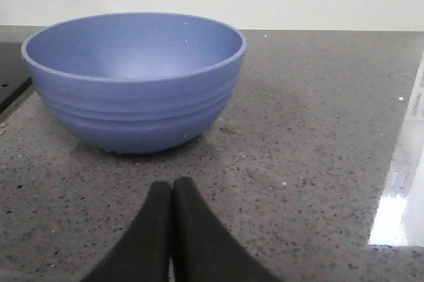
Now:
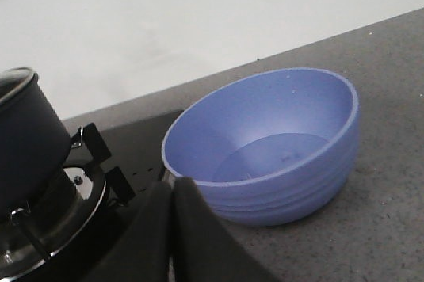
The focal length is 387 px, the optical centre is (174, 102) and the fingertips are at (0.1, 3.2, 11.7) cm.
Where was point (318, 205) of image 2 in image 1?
[177, 140]
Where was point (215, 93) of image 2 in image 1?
[104, 16]
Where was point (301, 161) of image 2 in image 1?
[174, 75]
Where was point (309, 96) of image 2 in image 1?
[200, 49]
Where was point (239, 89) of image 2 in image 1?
[132, 21]
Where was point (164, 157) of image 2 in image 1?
[24, 51]
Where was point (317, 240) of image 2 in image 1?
[163, 177]
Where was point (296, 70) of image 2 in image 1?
[196, 17]
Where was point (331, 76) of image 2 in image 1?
[227, 29]
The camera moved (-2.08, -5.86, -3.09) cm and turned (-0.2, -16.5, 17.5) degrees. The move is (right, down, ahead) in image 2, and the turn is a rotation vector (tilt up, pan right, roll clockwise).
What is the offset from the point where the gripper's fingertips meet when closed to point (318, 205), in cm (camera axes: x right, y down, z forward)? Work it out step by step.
In image 1: (177, 140)
Lens distortion: small
Corrected for the turn = (177, 140) rotated by (0.2, 16.5, -17.5) degrees = (302, 120)
Shift in y = 120 - 205 = -85 px
Pixels from centre = 120 - 102 = 18 px
Depth = (focal length * move down - pixels from centre * move ahead) / shift = (387 * (-5.86) - 18 * (-3.09)) / (-85) = (-2267.82 - (-55.62)) / (-85) = -2212.2 / (-85) = 26.0 cm
Right of the camera = (x - centre x) * depth / focal length = (318 - 174) * 26.0 / 387 = 9.7 cm
Down from the camera = (y - centre y) * depth / focal length = (205 - 102) * 26.0 / 387 = 6.9 cm
Offset = (right, down, depth) - fingertips = (9.7, 6.9, 26.0) - (0.1, 3.2, 11.7) = (9.6, 3.7, 14.3) cm
Would the fingertips close on that exact spot? no
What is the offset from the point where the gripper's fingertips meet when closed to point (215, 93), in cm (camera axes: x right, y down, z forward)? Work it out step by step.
In image 1: (104, 16)
Lens distortion: small
Corrected for the turn = (104, 16) rotated by (0.2, 16.5, -17.5) degrees = (192, 24)
Shift in y = 24 - 93 = -69 px
Pixels from centre = 24 - 102 = -78 px
Depth = (focal length * move down - pixels from centre * move ahead) / shift = (387 * (-5.86) - (-78) * (-3.09)) / (-69) = (-2267.82 - 241.02) / (-69) = -2508.84 / (-69) = 36.4 cm
Right of the camera = (x - centre x) * depth / focal length = (215 - 174) * 36.4 / 387 = 3.9 cm
Down from the camera = (y - centre y) * depth / focal length = (93 - 102) * 36.4 / 387 = -0.8 cm
Offset = (right, down, depth) - fingertips = (3.9, -0.8, 36.4) - (0.1, 3.2, 11.7) = (3.8, -4.0, 24.7) cm
Would the fingertips close on that exact spot? no
